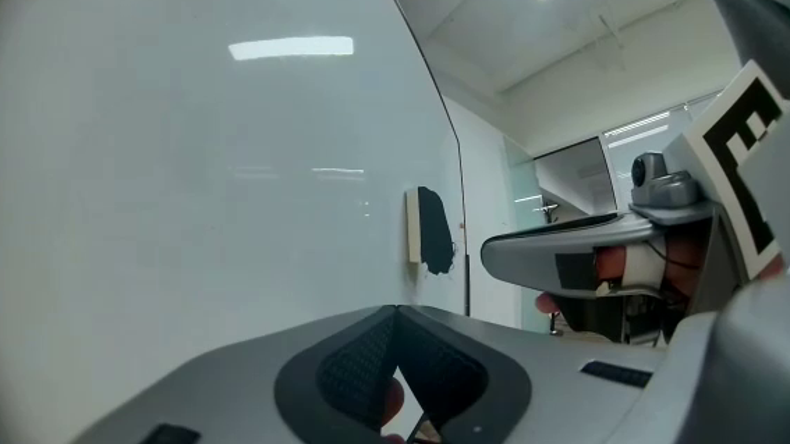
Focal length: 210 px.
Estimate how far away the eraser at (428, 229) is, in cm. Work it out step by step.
Real size: about 12.5 cm
Edge pixels: (427, 188), (430, 271)
Size in the image = sqrt((430 - 427)^2 + (271 - 188)^2) = 83 px
Distance = focal length * real size / size in the image = 210 * 12.5 / 83 = 31.6 cm
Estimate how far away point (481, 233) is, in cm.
148.9
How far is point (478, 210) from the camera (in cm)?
152.5
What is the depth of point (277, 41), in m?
0.120
